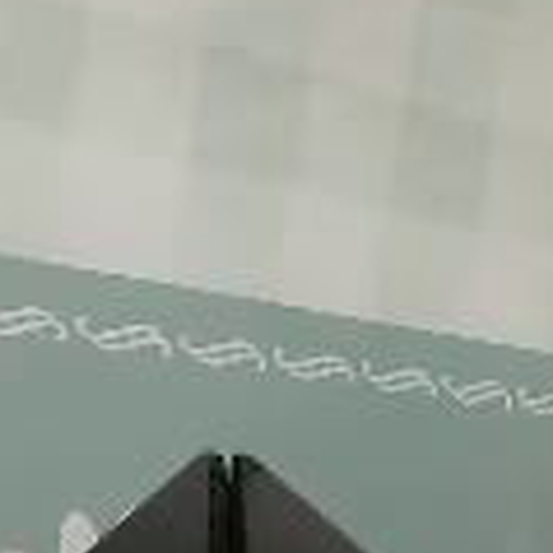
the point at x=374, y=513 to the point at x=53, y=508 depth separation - 2 inches.
